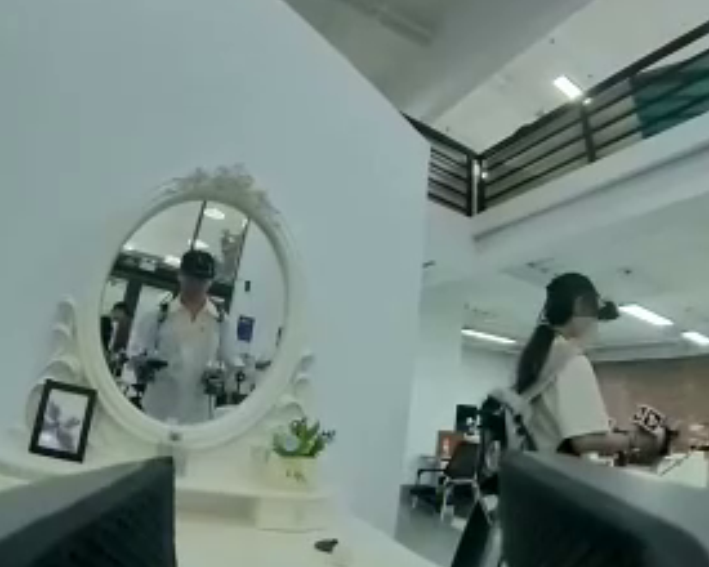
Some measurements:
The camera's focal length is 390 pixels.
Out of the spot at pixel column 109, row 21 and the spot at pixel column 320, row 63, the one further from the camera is the spot at pixel column 320, row 63.
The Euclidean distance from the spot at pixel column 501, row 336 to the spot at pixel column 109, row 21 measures 521.5 cm.
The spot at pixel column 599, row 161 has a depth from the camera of 256.3 cm.
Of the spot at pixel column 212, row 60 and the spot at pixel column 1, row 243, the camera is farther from the spot at pixel column 212, row 60.
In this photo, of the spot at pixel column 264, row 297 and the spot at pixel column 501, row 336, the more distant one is the spot at pixel column 501, row 336.
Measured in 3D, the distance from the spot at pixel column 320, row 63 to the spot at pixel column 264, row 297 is 86.8 cm.
